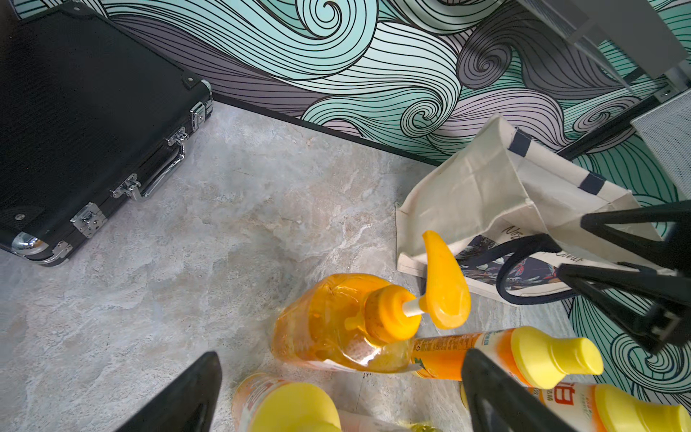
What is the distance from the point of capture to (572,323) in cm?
65.8

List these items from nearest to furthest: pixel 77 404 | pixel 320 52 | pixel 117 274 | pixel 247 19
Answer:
pixel 77 404 → pixel 117 274 → pixel 247 19 → pixel 320 52

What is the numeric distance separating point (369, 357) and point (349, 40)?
0.466m

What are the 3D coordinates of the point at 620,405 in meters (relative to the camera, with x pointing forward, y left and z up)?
(0.235, -0.273, -0.168)

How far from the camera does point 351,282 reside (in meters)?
0.200

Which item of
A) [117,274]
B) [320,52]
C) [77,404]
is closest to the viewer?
[77,404]

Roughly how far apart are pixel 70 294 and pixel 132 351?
90 millimetres

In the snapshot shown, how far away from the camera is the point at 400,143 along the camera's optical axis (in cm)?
64.8

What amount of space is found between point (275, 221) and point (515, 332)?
347 mm

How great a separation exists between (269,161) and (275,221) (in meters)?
0.113

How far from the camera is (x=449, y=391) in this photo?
402 mm

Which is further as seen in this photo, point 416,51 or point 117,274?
point 416,51

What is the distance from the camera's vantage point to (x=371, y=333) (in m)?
0.172

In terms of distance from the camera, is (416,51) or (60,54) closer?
(60,54)

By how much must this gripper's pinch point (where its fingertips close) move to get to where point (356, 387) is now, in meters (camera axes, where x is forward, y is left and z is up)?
(0.252, -0.022, -0.174)

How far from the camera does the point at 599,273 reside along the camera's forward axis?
0.727ft

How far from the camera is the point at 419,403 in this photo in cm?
37.4

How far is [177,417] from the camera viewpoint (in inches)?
2.72

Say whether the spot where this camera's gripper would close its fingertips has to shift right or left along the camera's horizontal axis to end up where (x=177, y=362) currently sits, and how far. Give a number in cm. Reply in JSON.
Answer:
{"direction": "left", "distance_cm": 18.9}

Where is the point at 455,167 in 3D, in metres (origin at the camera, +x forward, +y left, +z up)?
(0.377, -0.179, 0.078)

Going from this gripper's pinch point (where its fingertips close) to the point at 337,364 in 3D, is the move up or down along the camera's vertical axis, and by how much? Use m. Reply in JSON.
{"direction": "down", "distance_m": 0.052}

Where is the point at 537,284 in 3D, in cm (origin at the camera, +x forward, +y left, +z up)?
(37.5, -30.7, -9.3)

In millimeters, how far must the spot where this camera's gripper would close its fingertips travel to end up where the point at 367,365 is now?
100

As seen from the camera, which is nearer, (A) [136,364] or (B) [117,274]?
(A) [136,364]

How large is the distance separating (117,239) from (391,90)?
527mm

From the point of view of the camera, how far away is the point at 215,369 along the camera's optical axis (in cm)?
9.0

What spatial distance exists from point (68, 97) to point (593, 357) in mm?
608
